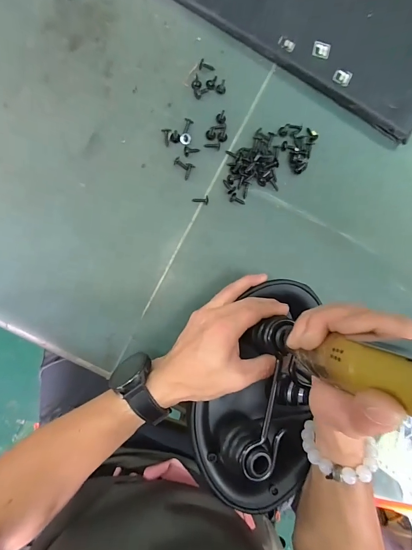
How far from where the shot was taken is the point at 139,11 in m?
0.402

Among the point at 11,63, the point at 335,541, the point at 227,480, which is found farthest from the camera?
the point at 11,63

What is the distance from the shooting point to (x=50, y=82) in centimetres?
38.6

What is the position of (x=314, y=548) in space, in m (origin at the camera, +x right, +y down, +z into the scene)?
(0.105, 0.262, 0.296)

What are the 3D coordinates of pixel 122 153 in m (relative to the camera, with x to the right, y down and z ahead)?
(-0.107, -0.156, 0.394)

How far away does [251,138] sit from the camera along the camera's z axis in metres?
0.420

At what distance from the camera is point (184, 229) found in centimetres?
40.3

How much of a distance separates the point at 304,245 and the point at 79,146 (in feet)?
1.071

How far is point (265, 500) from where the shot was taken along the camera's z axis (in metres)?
0.320

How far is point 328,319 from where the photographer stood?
8.52 inches

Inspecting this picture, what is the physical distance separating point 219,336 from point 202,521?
21.1cm

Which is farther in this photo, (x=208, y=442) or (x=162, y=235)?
(x=162, y=235)

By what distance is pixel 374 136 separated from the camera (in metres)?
0.448

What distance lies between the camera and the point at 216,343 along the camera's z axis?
0.297 meters

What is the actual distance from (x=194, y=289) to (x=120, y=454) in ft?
0.887

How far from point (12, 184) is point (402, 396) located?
1.435 feet

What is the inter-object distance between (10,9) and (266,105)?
338 millimetres

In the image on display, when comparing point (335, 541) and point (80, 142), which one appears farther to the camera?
point (80, 142)

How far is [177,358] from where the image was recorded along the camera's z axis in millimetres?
309

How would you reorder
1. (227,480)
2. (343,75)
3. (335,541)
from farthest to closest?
(343,75) → (227,480) → (335,541)

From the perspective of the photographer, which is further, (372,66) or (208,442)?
(372,66)

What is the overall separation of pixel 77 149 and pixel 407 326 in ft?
1.306

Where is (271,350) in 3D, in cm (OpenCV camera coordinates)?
(6.6, 7.6, 31.0)
